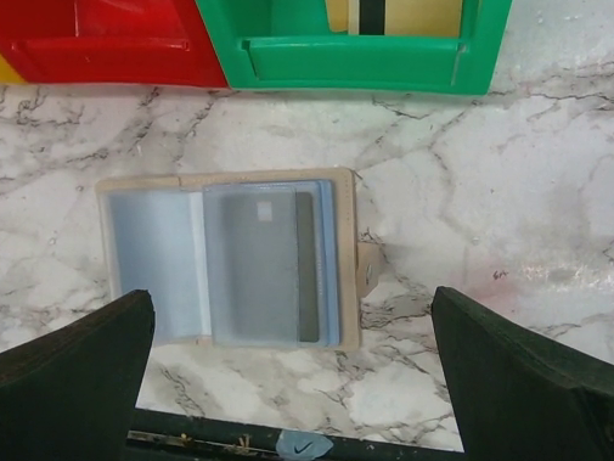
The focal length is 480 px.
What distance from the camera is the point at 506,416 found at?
3.67 inches

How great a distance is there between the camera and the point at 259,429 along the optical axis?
321 mm

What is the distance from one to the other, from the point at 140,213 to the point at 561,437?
0.257m

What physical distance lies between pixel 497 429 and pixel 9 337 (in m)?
0.355

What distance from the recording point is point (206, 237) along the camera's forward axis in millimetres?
278

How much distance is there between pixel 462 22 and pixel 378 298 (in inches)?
5.78

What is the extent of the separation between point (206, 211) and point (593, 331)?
0.218m

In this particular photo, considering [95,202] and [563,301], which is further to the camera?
[95,202]

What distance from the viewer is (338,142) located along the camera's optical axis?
0.845 ft

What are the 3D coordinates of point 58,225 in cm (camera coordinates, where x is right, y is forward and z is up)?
(-16.3, 31.3, 0.3)

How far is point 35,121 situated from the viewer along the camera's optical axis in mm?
303

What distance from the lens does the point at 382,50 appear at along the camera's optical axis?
0.199 m

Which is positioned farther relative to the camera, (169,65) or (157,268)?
(157,268)

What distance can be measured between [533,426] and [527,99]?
0.191 metres

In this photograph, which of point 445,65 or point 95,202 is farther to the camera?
point 95,202

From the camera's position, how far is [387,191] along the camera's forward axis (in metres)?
0.256

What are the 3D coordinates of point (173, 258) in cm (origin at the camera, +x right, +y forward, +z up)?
(-7.9, 28.4, -1.7)

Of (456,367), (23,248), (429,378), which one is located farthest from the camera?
(23,248)

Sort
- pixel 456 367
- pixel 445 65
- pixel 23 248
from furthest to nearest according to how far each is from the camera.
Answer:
pixel 23 248 > pixel 445 65 > pixel 456 367

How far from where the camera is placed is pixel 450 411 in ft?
0.880

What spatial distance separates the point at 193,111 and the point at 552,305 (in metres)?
0.222

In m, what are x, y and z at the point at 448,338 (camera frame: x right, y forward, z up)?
(0.039, 0.133, -0.030)

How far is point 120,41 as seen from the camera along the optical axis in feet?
0.744
